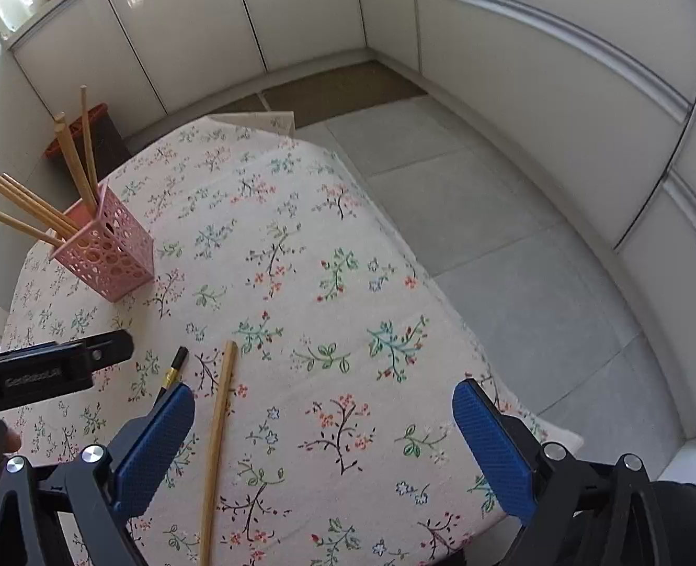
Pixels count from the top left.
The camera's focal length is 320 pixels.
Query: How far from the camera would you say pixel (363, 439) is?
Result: ~204mm
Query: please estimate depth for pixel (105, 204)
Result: ~245mm
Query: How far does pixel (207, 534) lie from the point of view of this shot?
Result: ~169mm
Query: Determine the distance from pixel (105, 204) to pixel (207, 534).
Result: ~309mm
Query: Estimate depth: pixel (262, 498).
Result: ~186mm
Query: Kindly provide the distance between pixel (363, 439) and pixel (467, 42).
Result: ~811mm
